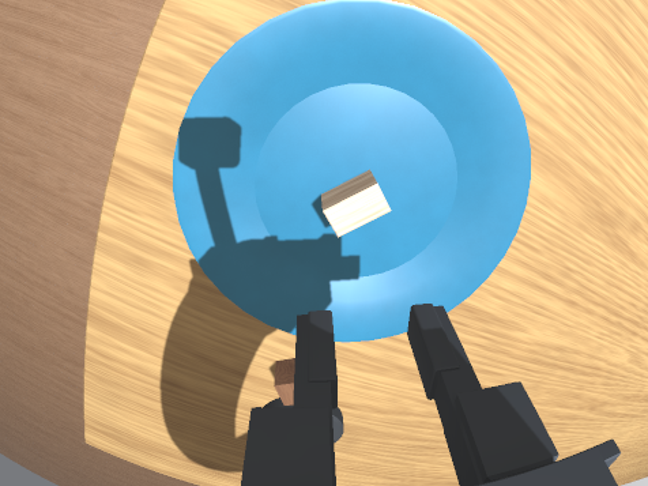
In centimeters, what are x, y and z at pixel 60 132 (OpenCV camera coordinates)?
(-99.0, -39.2, 108.7)

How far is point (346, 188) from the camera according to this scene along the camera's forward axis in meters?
0.232

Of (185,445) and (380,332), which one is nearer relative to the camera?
(380,332)

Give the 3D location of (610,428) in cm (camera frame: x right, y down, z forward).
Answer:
(54.3, 36.7, 49.2)

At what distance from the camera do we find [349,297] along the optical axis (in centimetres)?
28.2

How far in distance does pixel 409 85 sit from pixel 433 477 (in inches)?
21.25

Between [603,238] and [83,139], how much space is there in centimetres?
146.2

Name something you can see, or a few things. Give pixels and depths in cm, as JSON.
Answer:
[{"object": "block", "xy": [354, 203], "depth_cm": 21.9}, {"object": "cube", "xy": [285, 380], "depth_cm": 30.1}, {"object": "plate", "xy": [338, 127], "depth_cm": 22.5}]

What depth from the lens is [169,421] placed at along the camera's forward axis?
375 mm

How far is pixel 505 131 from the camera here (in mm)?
218

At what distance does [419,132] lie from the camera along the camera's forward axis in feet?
0.751

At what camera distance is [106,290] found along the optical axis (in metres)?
0.284

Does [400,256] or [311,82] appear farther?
[400,256]

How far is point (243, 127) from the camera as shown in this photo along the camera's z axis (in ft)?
0.713

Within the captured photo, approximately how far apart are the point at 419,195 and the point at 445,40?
10.7cm

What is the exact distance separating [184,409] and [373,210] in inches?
12.19

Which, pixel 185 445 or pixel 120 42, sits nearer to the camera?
pixel 185 445

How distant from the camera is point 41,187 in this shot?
1181mm
